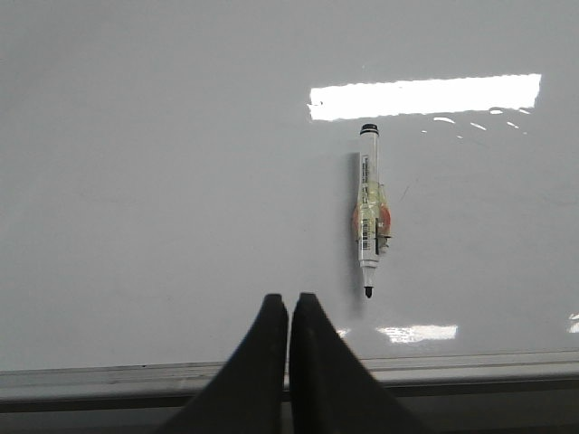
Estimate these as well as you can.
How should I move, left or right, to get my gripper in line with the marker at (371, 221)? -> Right
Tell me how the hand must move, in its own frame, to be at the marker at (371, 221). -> 6.4 cm right, 6.0 cm down, 20.8 cm forward
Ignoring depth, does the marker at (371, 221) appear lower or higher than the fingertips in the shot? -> Higher
